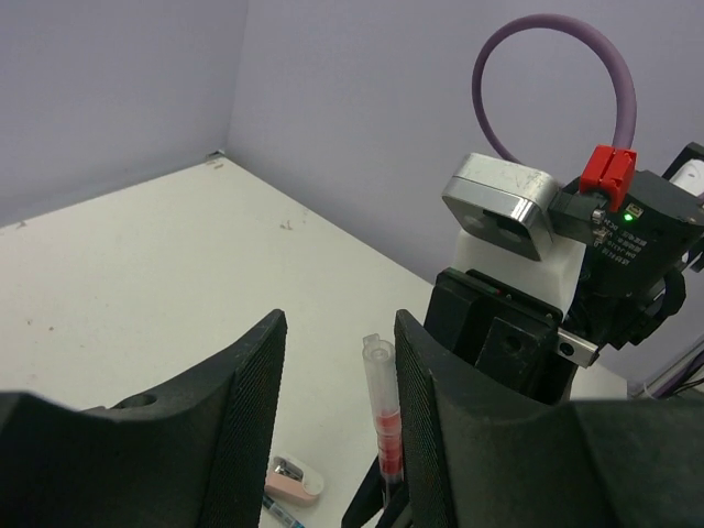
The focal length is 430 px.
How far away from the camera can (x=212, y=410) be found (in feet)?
0.253

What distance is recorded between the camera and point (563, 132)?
2.263 ft

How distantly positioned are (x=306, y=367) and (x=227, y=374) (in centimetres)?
54.3

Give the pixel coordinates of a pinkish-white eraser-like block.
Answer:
[295,481]

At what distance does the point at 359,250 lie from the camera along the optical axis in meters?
0.885

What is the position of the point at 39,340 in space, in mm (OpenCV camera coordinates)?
(-390, 89, 516)

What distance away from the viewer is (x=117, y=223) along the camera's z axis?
710mm

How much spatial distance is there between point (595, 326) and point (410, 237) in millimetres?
658

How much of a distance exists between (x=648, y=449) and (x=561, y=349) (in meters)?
0.166

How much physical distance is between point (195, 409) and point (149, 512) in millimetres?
16

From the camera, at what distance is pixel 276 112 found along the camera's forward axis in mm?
931

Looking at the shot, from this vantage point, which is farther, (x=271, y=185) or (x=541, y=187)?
(x=271, y=185)

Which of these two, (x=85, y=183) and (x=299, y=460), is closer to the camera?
(x=299, y=460)

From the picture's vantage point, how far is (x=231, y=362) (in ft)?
0.320

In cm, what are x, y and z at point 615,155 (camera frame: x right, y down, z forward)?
(9.8, -4.3, 16.2)

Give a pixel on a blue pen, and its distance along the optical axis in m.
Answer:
[275,509], 0.455 m

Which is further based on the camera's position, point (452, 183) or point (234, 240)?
point (234, 240)

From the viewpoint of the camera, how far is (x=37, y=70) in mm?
584

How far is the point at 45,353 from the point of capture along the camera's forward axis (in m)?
0.506
